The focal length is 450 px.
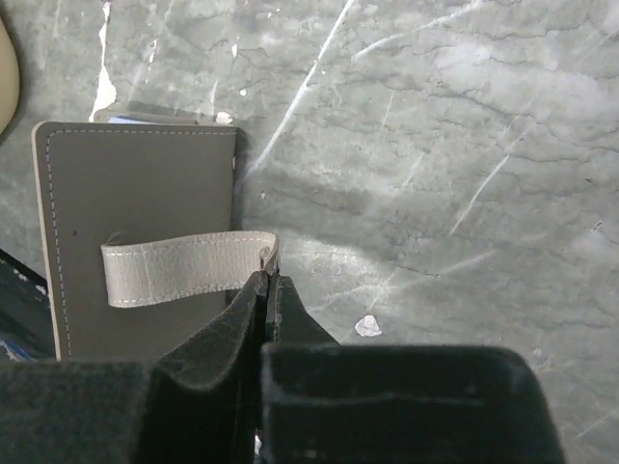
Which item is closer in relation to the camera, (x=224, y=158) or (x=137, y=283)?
(x=137, y=283)

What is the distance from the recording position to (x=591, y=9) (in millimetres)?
128

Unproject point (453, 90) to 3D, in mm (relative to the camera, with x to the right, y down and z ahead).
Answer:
(47, -46, 149)

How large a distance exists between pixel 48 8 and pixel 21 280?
178mm

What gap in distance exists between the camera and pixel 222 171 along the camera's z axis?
189 millimetres

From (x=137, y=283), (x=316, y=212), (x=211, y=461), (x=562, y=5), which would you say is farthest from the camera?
(x=316, y=212)

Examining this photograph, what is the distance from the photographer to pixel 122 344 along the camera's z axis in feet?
0.531

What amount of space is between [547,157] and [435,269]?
2.00 inches

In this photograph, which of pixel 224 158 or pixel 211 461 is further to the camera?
pixel 224 158

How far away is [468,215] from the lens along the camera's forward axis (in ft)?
0.503

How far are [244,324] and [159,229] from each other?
8.0 cm

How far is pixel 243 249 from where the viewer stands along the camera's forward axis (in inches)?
6.27

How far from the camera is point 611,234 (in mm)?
135

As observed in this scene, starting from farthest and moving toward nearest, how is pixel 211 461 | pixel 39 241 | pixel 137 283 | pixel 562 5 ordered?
pixel 39 241 > pixel 137 283 > pixel 562 5 > pixel 211 461

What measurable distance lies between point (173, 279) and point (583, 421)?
5.61 inches

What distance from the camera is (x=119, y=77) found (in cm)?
22.2

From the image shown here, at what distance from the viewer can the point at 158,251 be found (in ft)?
0.497

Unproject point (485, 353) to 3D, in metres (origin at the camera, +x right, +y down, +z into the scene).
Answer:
(0.014, 0.009, 0.036)

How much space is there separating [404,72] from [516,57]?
0.114 feet

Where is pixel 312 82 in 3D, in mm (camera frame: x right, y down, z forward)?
(1, -57, 172)

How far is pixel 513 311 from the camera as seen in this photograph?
0.152 m

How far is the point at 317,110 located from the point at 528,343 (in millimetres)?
111

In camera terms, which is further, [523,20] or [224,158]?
[224,158]
